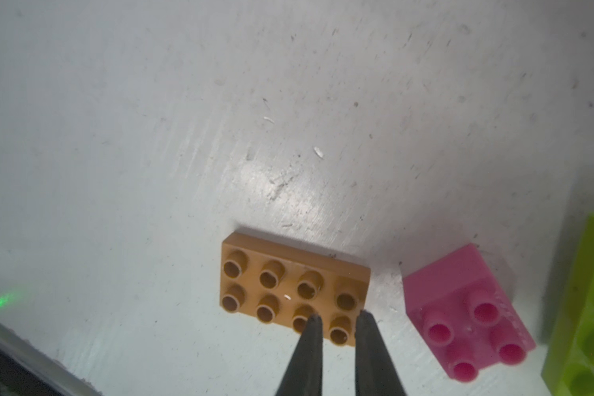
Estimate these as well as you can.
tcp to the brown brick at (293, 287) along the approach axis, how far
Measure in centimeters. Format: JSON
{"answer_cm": 1.7}
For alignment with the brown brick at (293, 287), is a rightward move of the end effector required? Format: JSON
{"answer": false}
